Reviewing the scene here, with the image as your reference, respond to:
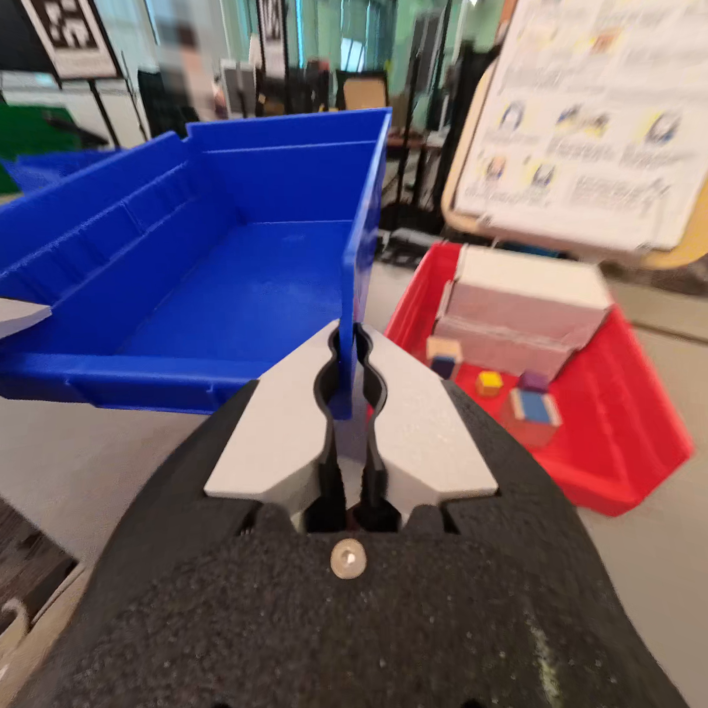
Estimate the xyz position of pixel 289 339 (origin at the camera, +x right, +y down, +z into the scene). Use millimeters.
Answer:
(-48, -11, 222)

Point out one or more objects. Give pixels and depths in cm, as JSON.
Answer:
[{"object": "red bin", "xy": [613, 440], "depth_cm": 25.2}, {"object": "poster board", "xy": [593, 134], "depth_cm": 39.1}, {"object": "blue bin", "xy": [237, 298], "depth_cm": 26.3}, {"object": "blue-topped cube", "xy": [532, 410], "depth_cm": 28.5}, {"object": "purple cube", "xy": [534, 381], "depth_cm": 33.4}, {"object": "yellow cube", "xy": [489, 383], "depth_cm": 33.6}]

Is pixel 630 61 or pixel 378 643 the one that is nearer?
pixel 378 643

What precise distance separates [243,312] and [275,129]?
0.198 metres

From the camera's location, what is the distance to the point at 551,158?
0.409 meters

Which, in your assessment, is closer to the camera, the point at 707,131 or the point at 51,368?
the point at 51,368

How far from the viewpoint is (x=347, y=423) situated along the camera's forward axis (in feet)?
1.042

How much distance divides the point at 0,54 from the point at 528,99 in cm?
398.1

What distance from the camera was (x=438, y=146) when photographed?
1.991 metres

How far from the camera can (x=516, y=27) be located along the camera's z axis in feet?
1.329

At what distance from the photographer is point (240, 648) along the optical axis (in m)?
0.041

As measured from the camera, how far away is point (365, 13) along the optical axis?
15.443ft

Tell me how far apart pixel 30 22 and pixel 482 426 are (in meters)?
1.960

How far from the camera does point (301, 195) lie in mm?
336

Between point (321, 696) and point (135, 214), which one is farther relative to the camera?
point (135, 214)

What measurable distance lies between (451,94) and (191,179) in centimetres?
311.5

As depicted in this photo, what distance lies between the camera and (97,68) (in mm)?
1201

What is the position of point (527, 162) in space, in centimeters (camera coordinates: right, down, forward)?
(24.5, -27.0, 41.9)
